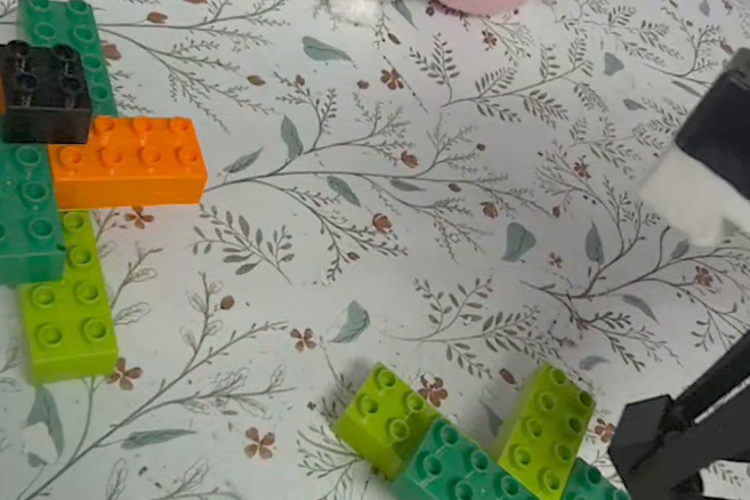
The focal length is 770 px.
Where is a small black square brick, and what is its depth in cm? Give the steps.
Position in the image: (43, 74)
Opposite edges: (44, 47), (44, 142)
Span in pixels = 142 - 47 = 95 px
Physical span ≈ 3.7 cm
Depth = focal length * physical span / span in pixels = 770 * 3.7 / 95 = 30.0 cm
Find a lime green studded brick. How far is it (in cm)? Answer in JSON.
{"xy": [539, 445], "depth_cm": 34.4}
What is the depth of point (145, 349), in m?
0.326
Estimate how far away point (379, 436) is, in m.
0.332
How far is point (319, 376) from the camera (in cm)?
35.4
